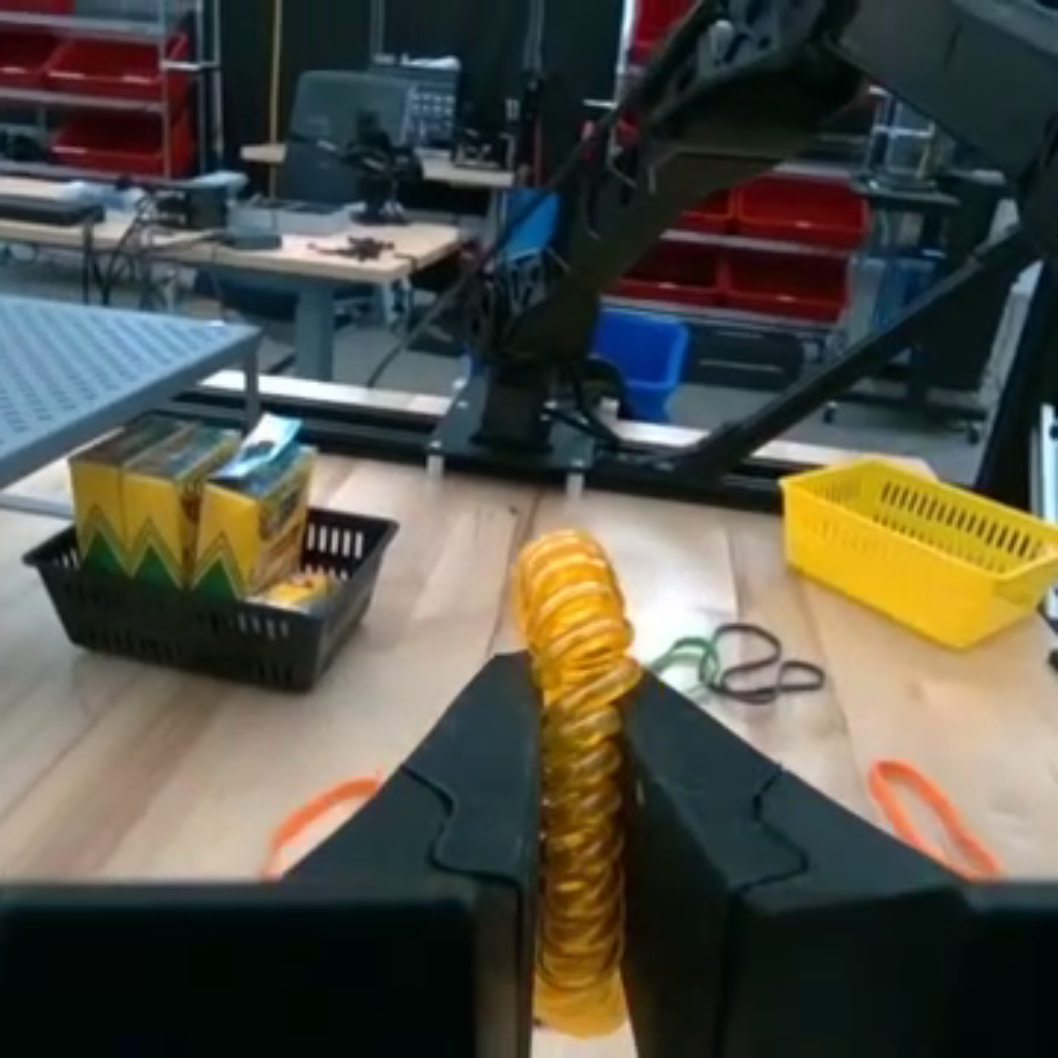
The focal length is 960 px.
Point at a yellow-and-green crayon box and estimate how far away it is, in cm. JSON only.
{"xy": [257, 489], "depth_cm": 42.9}
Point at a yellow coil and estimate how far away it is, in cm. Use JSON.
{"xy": [571, 606], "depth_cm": 9.7}
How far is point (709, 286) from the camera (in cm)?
368.5
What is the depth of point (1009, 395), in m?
0.66
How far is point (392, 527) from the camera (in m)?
0.51
